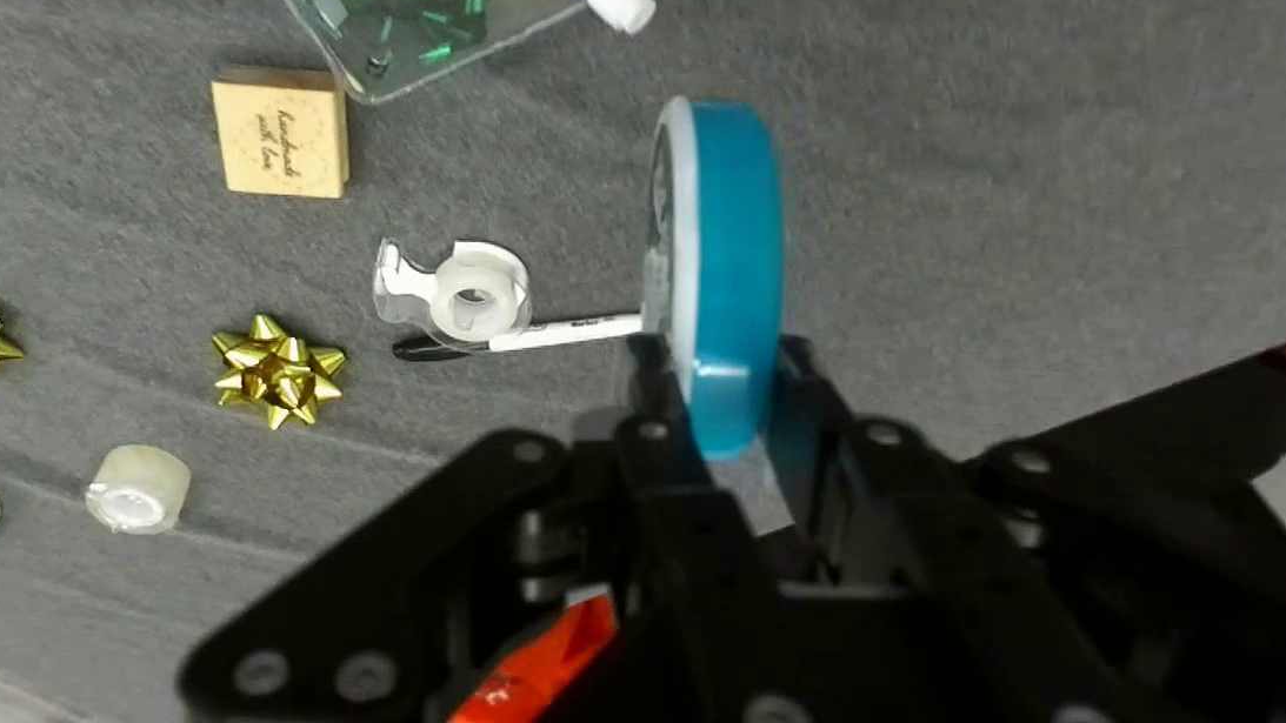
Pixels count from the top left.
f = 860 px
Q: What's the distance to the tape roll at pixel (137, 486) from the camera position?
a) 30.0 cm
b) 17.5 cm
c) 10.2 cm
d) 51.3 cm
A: d
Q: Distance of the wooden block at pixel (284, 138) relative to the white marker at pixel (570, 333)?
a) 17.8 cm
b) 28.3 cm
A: a
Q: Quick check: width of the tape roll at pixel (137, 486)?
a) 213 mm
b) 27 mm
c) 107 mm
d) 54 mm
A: d
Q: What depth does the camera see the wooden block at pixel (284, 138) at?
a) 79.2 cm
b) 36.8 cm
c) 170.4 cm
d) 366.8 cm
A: b
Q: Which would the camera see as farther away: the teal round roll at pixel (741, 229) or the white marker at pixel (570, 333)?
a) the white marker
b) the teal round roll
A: a
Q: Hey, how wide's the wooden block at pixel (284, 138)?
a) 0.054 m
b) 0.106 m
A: a
